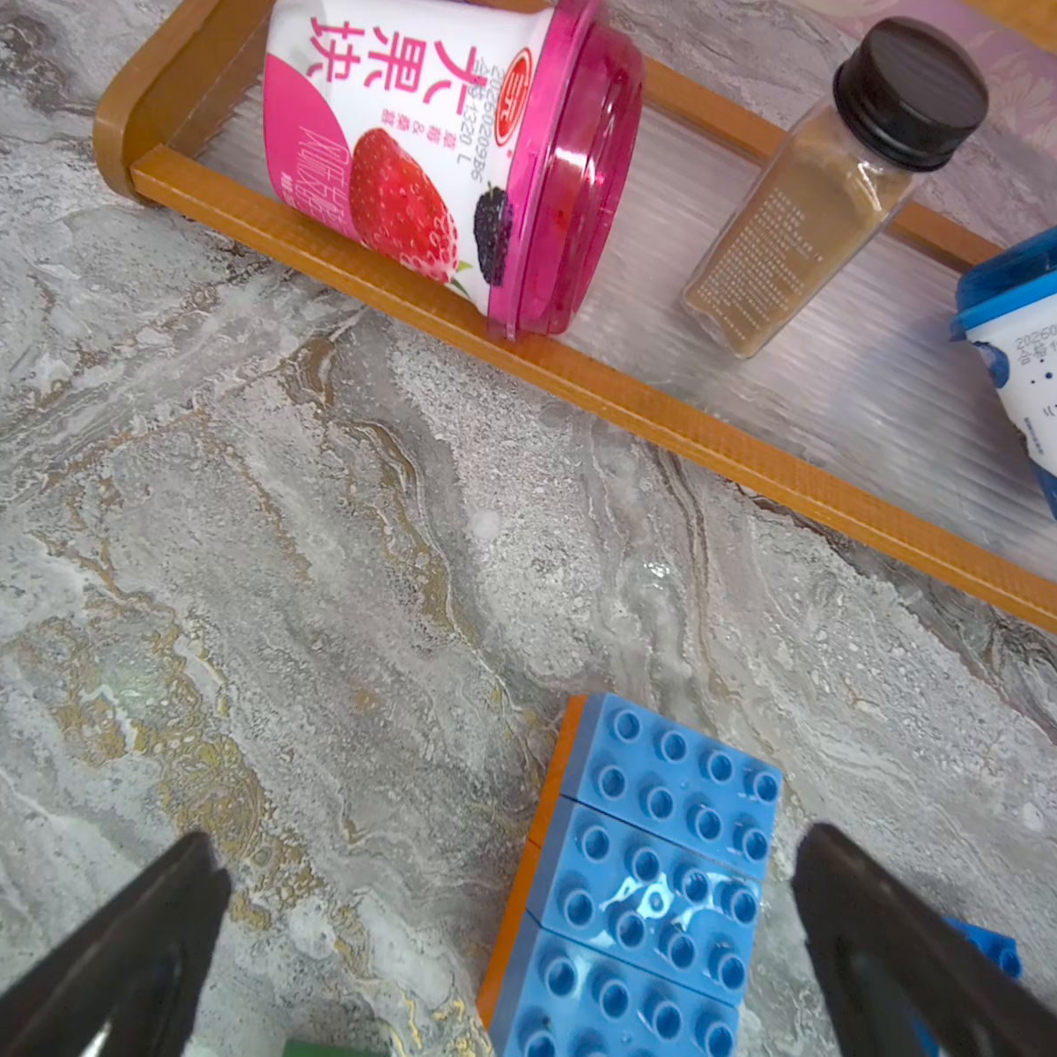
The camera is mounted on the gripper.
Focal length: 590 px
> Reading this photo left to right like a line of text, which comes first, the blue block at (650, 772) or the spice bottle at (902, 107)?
The blue block
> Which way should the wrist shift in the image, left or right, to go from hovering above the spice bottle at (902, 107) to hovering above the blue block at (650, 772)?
Left
